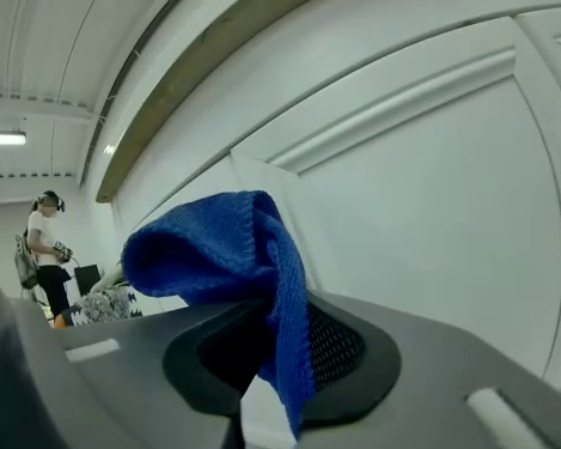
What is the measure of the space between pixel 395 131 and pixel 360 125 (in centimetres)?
2.4

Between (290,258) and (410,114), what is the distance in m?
0.119

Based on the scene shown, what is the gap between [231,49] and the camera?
125mm

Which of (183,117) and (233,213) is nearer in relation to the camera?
(233,213)

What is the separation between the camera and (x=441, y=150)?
8.5cm

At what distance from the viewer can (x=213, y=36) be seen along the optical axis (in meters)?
0.105

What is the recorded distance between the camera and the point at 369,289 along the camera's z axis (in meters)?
0.122

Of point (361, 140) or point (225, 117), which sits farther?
point (225, 117)

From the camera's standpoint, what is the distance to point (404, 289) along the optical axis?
111 mm

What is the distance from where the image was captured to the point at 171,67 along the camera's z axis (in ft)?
0.397

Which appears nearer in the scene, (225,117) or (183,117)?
(225,117)

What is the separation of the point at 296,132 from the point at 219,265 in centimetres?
10.3

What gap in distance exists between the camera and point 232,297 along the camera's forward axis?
9.7cm

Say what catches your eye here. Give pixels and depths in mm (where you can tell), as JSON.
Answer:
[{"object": "person", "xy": [44, 248]}, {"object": "sink cabinet", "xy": [441, 224], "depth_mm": 94}, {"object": "cloth", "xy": [217, 246]}]

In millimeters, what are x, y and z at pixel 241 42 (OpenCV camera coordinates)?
(-40, -171, 120)

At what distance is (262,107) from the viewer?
12.9 centimetres

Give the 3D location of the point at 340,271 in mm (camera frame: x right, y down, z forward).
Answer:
(43, 35, 129)

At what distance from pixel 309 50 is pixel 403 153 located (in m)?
0.109
